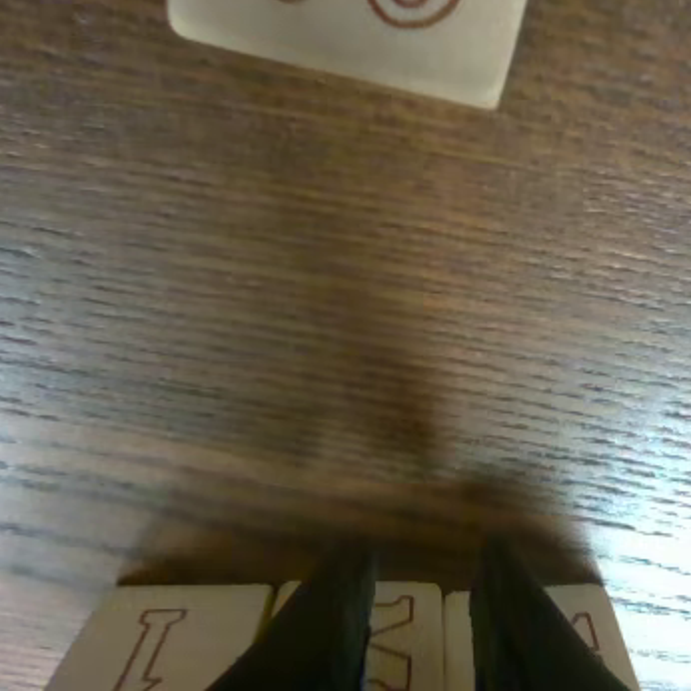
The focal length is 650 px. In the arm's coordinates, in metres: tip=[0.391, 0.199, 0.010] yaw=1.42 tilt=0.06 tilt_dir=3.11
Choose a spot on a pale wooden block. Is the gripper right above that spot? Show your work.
Pale wooden block: at (164, 638)
Going straight down, the gripper lands at: (417, 496)
Error right in the picture: about -0.041 m
Error up in the picture: about -0.018 m
Picture right, in the arm's axes = (cos(yaw), sin(yaw)) = (cos(1.42), sin(1.42)) = (0.150, 0.989)
Picture up, in the arm's axes = (-sin(yaw), cos(yaw)) = (-0.989, 0.150)
Move = error right * picture right + error up * picture up = -0.041 * (0.150, 0.989) + (-0.018) * (-0.989, 0.150) = (0.012, -0.043) m
New position = tip + move = (0.391, 0.199) + (0.012, -0.043) = (0.403, 0.156) m
Distance to move = sqrt(0.012^2 + (-0.043)^2) = 0.045 m
Lined up (within 0.02 m)? 0.045 >= 0.02, so no
